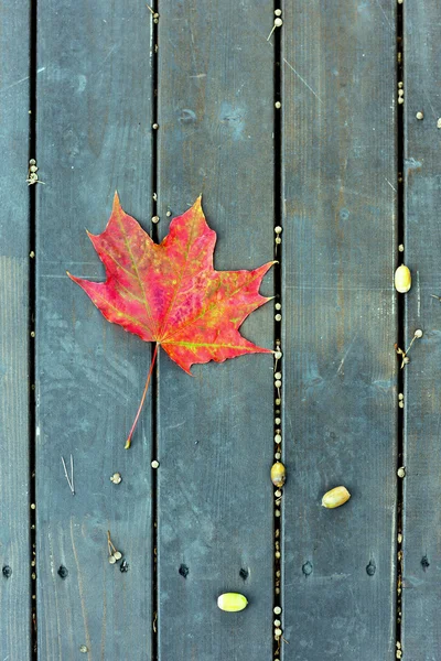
The real width of the red maple leaf at (173, 291) is roughly 16.2 cm.
The true width of the maple leaf stem at (142, 398) is 0.3 cm.
The vector from the maple leaf stem at (142, 398) to the red maple leaf at (173, 291) has a length of 8.8 cm.
In this image, the depth of the maple leaf stem at (142, 398) is roughly 74.7 cm.
The red maple leaf at (173, 291) has a depth from the camera of 72.5 cm.
